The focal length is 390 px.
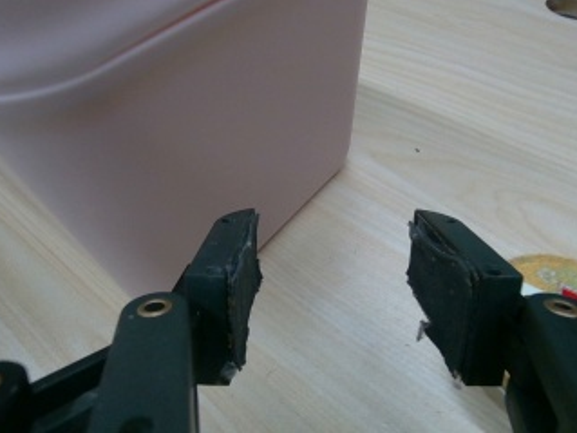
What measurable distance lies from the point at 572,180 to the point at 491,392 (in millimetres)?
141

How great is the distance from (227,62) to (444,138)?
179 millimetres

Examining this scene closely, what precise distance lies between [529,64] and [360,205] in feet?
0.651

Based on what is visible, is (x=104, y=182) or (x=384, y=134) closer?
(x=104, y=182)

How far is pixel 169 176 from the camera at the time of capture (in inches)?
4.77

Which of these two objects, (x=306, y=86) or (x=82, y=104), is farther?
(x=306, y=86)

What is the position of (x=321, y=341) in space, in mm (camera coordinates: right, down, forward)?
(15, 55, 175)

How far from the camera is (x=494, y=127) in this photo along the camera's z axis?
253 mm

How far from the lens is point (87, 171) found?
0.103 metres

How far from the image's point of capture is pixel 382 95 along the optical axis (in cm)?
27.9

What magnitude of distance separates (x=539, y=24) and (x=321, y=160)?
275 mm

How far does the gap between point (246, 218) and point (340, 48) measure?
0.334 feet

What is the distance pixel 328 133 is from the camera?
19.4 cm

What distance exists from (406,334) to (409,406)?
0.099 ft

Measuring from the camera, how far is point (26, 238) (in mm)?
213

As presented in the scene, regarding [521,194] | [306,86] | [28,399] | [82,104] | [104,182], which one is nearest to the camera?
[28,399]

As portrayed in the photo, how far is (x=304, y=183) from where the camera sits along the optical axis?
202 millimetres

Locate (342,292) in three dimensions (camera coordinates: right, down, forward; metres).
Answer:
(0.026, 0.036, 0.188)

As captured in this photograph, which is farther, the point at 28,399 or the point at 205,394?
the point at 205,394

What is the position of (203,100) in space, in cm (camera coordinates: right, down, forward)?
(-2.5, -3.4, 11.5)

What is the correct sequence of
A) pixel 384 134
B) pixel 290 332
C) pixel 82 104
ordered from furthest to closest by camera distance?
pixel 384 134 > pixel 290 332 > pixel 82 104

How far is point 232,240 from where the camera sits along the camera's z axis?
8.6 cm

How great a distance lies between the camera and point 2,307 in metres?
0.190
